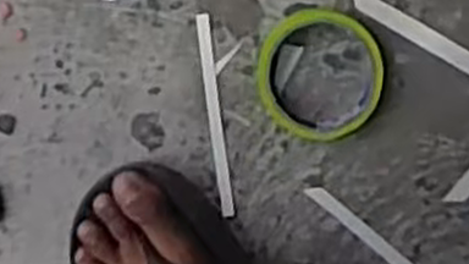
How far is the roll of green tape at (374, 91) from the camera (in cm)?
67.8
